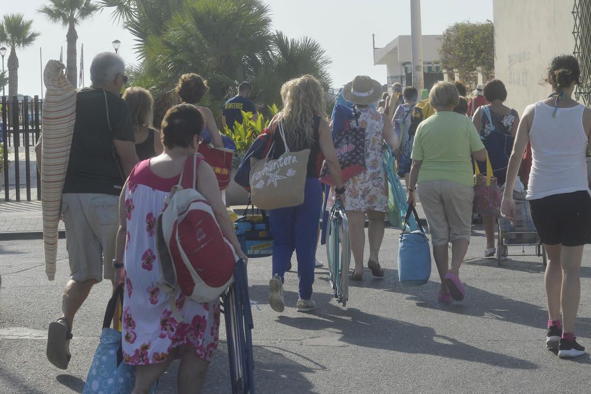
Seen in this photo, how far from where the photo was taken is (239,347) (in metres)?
4.02

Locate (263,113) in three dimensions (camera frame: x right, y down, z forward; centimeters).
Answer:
(-70, -183, 1781)

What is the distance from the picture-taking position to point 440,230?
22.2 ft

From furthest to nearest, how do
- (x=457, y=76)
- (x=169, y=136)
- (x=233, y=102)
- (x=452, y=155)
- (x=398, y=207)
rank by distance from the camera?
(x=457, y=76) → (x=233, y=102) → (x=398, y=207) → (x=452, y=155) → (x=169, y=136)

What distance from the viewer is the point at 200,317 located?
3893 mm

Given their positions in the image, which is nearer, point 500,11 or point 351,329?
point 351,329

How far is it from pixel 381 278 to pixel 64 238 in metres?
5.99

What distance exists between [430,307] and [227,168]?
203 cm

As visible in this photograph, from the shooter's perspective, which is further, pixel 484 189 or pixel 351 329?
pixel 484 189

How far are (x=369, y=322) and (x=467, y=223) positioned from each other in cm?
126

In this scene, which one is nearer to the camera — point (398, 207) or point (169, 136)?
point (169, 136)

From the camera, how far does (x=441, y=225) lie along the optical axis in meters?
6.77

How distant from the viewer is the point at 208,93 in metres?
18.9

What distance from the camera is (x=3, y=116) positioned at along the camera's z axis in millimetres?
15984

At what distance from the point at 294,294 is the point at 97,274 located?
2.60 meters

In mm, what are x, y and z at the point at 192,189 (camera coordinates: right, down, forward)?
(-477, -34, 3762)

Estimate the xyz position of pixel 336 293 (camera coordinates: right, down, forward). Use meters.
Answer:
(0.34, 0.79, 6.63)

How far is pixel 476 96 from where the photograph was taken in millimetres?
10727

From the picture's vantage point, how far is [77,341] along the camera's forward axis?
18.8 feet

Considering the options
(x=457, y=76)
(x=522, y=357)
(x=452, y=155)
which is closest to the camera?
(x=522, y=357)

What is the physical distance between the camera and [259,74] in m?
19.0

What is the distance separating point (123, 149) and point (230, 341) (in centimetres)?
156

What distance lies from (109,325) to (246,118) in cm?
893
